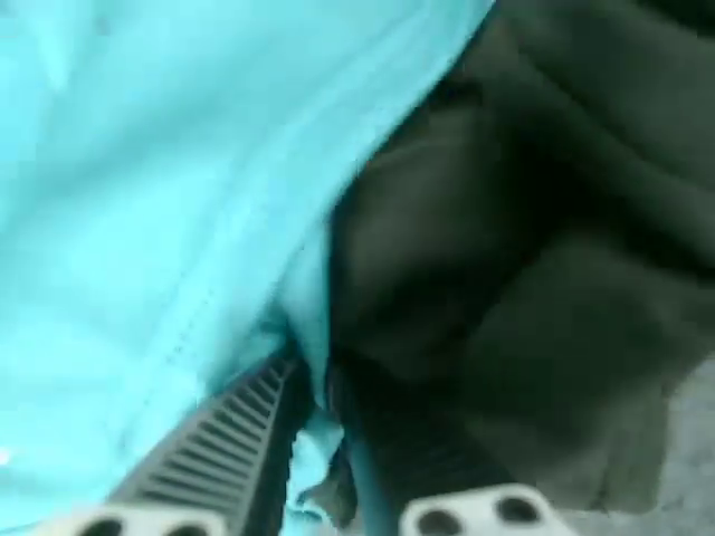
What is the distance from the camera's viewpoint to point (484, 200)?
12.2 cm

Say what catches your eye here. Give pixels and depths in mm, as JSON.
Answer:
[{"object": "dark green shirt", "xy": [535, 223], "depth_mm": 123}]

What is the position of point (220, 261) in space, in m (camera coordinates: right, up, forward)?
(-0.031, 0.001, 0.125)

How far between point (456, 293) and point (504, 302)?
1.2 centimetres

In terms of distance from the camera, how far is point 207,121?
0.381 feet

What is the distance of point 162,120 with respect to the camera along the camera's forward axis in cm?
11.7

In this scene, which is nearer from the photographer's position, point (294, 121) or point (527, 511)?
point (527, 511)

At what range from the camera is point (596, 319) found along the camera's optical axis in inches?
5.00

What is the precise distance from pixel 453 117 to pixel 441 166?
11 mm

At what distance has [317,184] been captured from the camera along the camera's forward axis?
0.380 ft

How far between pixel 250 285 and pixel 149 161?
37 mm

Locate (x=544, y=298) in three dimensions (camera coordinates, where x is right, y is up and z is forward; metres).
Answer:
(0.049, -0.008, 0.127)

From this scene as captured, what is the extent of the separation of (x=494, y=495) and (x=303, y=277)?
67 mm

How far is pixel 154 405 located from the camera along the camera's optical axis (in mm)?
139

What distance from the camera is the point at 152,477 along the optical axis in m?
0.083

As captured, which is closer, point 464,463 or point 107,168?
point 464,463

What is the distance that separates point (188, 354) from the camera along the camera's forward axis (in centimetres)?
13.3
